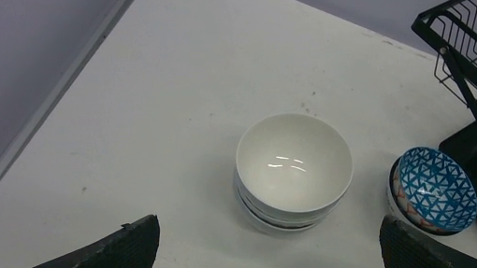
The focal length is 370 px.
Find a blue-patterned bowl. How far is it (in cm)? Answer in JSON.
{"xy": [436, 187], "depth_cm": 49.7}
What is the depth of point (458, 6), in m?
0.632
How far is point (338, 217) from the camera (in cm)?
47.4
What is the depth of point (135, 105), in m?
0.473
